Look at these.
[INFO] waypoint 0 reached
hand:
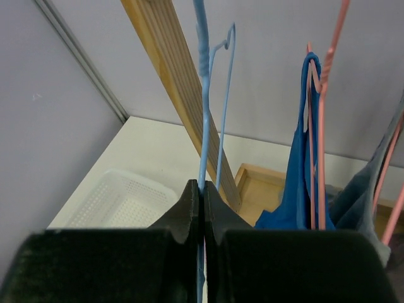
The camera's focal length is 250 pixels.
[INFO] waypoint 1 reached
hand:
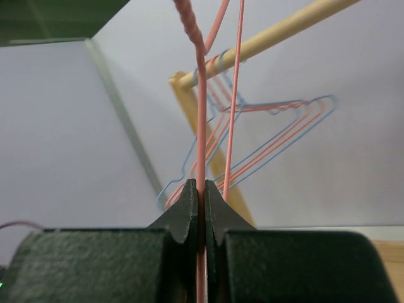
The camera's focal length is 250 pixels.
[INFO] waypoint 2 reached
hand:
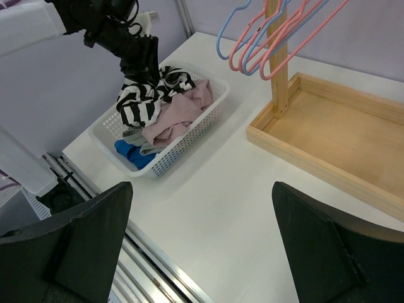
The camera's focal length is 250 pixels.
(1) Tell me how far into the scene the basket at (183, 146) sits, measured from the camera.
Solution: That's 65.2 cm.
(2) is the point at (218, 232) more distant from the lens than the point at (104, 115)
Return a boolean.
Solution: false
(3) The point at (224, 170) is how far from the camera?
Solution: Looks like 62.3 cm.
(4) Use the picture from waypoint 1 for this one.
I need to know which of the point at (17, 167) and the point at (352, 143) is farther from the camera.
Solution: The point at (17, 167), it's more distant.
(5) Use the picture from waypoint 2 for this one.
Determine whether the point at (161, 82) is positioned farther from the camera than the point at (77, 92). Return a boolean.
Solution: false
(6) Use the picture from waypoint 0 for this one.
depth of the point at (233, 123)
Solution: Approximately 75.9 cm.
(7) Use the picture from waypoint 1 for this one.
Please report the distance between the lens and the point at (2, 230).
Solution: The camera is 70.2 cm from the point at (2, 230).
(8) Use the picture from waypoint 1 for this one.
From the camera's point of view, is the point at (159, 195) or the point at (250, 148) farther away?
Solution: The point at (159, 195), I'd say.
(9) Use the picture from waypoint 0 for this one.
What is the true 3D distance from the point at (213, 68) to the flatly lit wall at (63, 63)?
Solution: My estimate is 47.0 cm.
